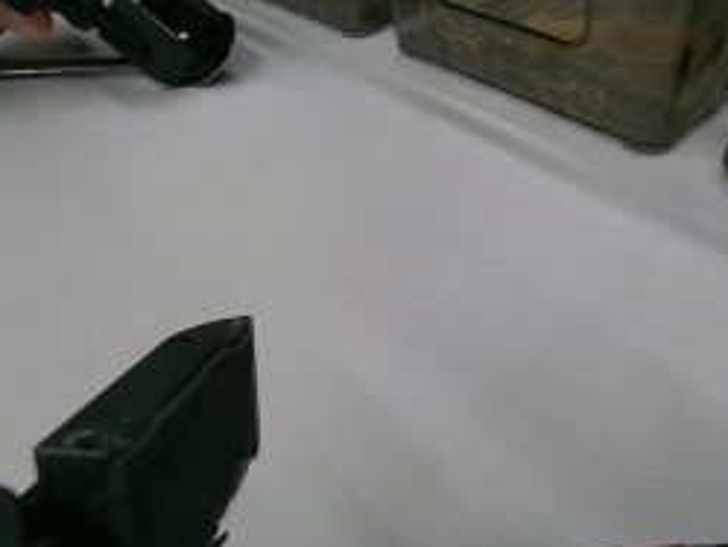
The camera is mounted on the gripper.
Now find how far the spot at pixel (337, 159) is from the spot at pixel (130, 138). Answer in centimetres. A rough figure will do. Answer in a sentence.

The spot at pixel (130, 138) and the spot at pixel (337, 159) sit about 10 centimetres from each other.

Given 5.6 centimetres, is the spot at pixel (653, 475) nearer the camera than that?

nope

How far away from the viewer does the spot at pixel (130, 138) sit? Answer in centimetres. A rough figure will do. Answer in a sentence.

The distance between the lens and the spot at pixel (130, 138) is 30 centimetres.

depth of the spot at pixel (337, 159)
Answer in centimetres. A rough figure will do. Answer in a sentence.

Looking through the camera, the spot at pixel (337, 159) is about 26 centimetres away.

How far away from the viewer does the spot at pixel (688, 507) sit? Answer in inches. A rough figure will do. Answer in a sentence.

The spot at pixel (688, 507) is at a depth of 5 inches.

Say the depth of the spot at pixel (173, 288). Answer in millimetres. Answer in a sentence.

The camera sees the spot at pixel (173, 288) at a depth of 218 millimetres.

